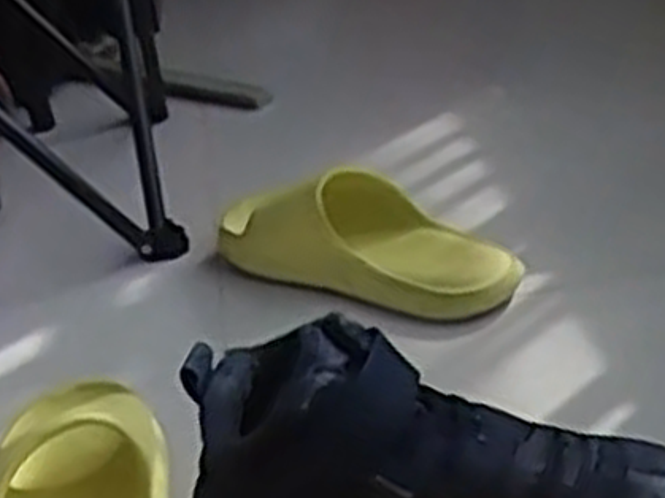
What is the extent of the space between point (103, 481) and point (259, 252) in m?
0.319

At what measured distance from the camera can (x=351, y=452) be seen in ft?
1.992

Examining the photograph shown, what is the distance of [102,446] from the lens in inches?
29.06

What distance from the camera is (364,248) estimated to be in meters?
0.947

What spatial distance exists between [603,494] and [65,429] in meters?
0.320

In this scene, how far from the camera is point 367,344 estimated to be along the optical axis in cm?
63.8

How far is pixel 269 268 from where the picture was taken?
99.2cm

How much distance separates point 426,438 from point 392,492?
0.031 metres

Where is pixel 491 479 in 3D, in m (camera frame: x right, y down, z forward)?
(0.081, 0.117, 0.623)

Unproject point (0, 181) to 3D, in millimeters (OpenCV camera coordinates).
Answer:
(-320, -65, 1197)

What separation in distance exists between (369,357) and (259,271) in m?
0.369

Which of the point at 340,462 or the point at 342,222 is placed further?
the point at 342,222

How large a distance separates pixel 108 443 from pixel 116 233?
38.6cm

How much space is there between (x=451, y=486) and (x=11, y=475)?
28.2 centimetres

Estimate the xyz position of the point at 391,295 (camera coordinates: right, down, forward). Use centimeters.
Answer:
(4.4, 3.5, 91.9)

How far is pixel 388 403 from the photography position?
0.626 meters

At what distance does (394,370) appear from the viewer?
0.645 meters

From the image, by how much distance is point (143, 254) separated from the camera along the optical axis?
1080 mm

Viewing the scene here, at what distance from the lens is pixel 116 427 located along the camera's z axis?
0.729 m

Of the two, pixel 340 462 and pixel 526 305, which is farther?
pixel 526 305
